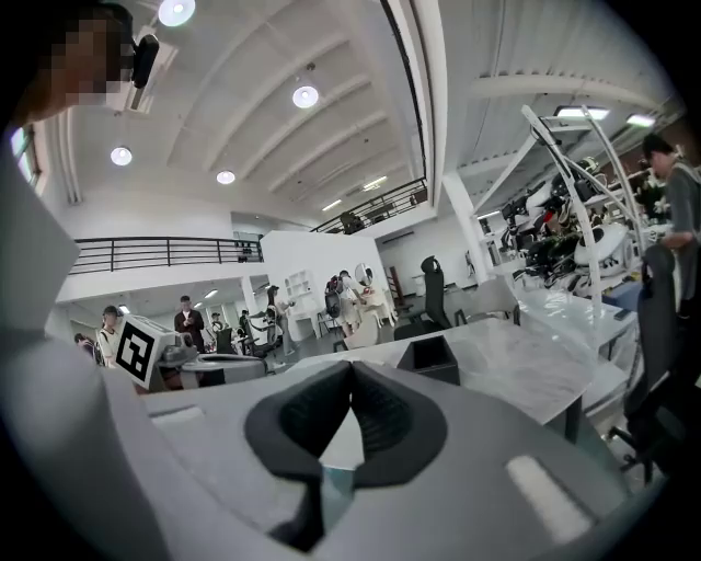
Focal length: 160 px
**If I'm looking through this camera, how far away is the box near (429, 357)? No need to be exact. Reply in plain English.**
Close to 0.6 m.

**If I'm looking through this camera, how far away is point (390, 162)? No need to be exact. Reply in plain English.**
Close to 6.7 m.

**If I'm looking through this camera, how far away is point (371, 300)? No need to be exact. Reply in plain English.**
Close to 3.7 m.

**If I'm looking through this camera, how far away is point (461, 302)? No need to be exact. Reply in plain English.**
Close to 3.5 m.

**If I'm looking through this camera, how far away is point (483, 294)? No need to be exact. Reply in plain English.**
Close to 1.2 m.

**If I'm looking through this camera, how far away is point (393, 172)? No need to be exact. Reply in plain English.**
Close to 7.4 m.

